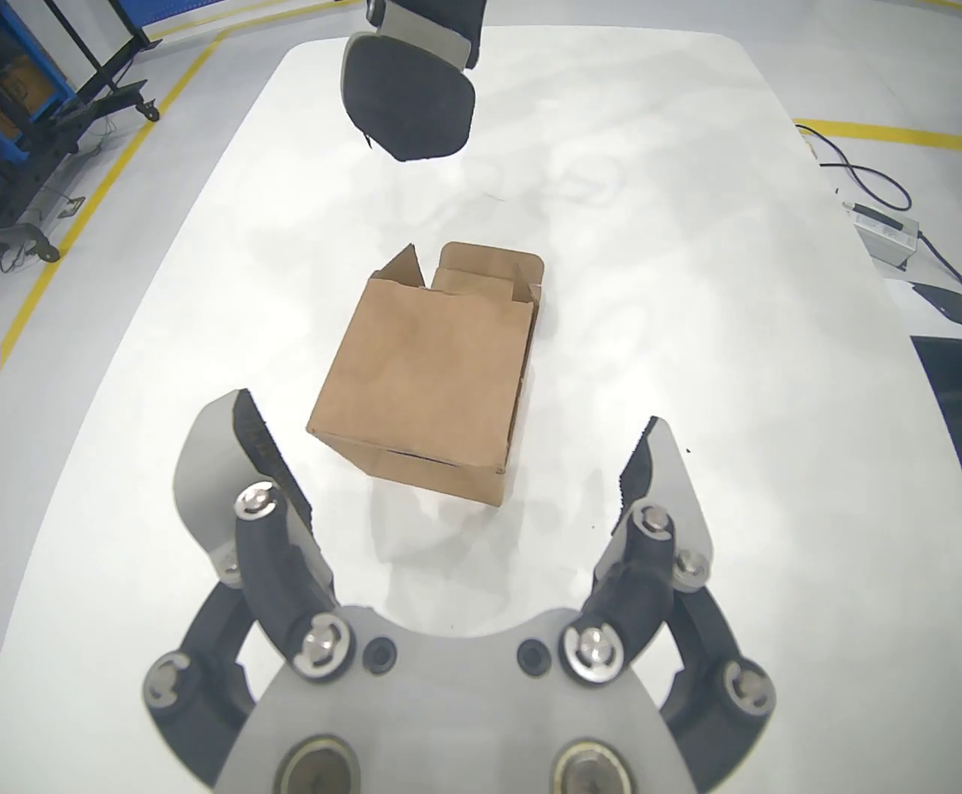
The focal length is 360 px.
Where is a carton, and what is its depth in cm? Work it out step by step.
Position in the image: (431, 391)
Edges: (339, 347), (522, 381)
Size in pixels = sqrt((522 - 339)^2 + (381 - 347)^2) = 186 px
True size: about 8.1 cm
Depth = focal length * true size / size in pixels = 360 * 8.1 / 186 = 15.7 cm
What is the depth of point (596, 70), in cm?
38.0
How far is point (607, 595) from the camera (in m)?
0.069
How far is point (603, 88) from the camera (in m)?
0.364
